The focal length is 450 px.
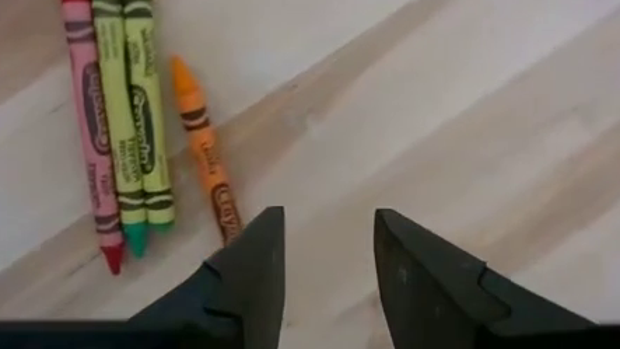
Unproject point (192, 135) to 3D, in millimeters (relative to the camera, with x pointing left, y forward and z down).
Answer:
(39, 146, -13)

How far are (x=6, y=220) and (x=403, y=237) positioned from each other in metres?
0.127

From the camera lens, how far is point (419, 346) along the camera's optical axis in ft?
0.266

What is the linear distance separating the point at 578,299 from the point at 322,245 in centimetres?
12.7

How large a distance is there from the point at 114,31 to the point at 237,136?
0.165ft

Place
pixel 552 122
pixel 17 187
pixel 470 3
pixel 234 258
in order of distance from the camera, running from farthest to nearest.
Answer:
pixel 552 122, pixel 470 3, pixel 17 187, pixel 234 258

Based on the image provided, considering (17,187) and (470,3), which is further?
(470,3)

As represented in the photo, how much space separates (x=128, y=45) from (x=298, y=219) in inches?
3.25

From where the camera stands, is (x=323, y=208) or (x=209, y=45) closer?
(x=209, y=45)

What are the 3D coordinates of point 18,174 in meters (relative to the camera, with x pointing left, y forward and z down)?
(0.092, 0.139, 0.000)

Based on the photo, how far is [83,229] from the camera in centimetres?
14.8

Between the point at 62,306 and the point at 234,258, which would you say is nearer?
the point at 234,258

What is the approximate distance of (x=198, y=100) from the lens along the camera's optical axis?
143 mm

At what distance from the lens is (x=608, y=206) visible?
7.99 inches

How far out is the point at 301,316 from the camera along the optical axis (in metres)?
0.179

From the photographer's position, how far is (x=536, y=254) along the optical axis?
0.656ft

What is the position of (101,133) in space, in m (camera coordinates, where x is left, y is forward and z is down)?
(0.064, 0.136, -0.012)

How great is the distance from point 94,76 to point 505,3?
0.144m

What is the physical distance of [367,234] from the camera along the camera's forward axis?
0.176 metres

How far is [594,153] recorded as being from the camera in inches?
7.61

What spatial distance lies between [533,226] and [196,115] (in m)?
0.146

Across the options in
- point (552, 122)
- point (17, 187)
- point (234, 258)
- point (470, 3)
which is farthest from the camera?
point (552, 122)

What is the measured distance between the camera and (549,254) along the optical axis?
0.202m
